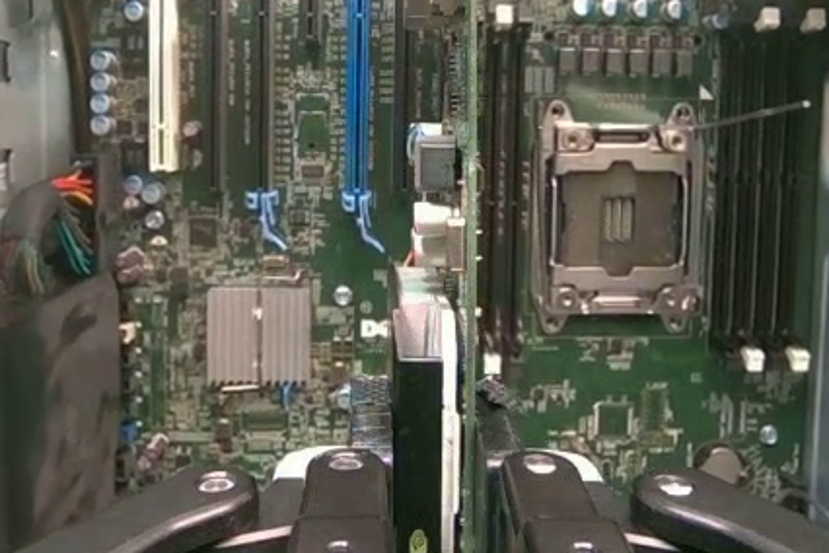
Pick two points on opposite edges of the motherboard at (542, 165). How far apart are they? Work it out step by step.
True size ≈ 30.4 cm
Edge pixels: (121, 158), (811, 171)
Size in the image = sqrt((811 - 121)^2 + (171 - 158)^2) = 690 px
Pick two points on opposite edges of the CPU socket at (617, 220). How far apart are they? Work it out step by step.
True size ≈ 8.3 cm
Edge pixels: (616, 313), (619, 124)
Size in the image = sqrt((619 - 616)^2 + (313 - 124)^2) = 189 px
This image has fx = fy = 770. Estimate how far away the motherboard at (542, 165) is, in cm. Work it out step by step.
Depth = focal length * true size / size in the image = 770 * 30.4 / 690 = 33.9 cm
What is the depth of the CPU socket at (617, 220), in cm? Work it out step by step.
Depth = focal length * true size / size in the image = 770 * 8.3 / 189 = 33.8 cm
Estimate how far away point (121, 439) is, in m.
0.33
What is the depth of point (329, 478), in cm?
10.3
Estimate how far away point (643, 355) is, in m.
0.34
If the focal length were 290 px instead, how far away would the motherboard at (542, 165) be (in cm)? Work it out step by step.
Depth = focal length * true size / size in the image = 290 * 30.4 / 690 = 12.8 cm
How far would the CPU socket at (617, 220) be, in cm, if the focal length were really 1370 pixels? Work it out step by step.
Depth = focal length * true size / size in the image = 1370 * 8.3 / 189 = 60.2 cm
